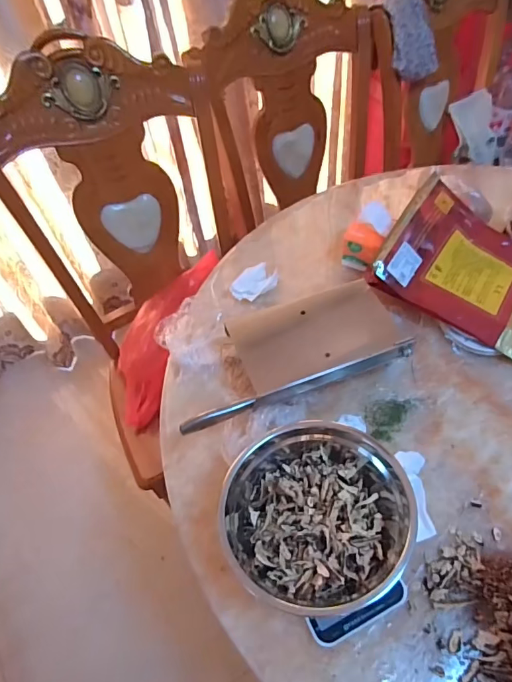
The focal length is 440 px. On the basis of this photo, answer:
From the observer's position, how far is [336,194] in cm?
106.4

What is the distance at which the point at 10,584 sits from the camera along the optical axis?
1.267 m

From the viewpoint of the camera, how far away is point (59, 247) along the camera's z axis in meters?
1.556

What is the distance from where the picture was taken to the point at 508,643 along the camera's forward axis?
459 millimetres

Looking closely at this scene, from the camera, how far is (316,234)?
39.19 inches

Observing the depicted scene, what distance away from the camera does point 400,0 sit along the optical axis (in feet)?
3.706

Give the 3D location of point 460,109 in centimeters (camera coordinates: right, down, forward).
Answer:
(62.7, -69.1, 137.6)

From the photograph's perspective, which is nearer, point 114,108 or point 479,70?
point 114,108

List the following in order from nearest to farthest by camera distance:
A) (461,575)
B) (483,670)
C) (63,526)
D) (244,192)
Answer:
(483,670)
(461,575)
(244,192)
(63,526)

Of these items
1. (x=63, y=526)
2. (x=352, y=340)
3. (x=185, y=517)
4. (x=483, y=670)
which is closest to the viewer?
(x=483, y=670)

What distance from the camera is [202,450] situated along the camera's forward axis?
0.686m

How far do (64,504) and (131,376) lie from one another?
645mm

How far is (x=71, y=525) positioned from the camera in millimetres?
1397

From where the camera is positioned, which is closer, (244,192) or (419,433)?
(419,433)

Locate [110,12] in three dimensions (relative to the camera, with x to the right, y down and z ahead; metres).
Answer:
(-0.359, -0.828, 1.302)

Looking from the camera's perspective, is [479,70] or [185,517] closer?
[185,517]

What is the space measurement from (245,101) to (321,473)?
1.353 metres

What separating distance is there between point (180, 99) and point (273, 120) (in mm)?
260

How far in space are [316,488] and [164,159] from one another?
1330mm

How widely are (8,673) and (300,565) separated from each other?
1.124 meters

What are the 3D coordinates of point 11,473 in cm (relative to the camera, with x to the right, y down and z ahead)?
(-80.9, 45.6, 150.9)

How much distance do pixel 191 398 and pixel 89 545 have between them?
3.010 feet

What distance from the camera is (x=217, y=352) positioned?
802 millimetres
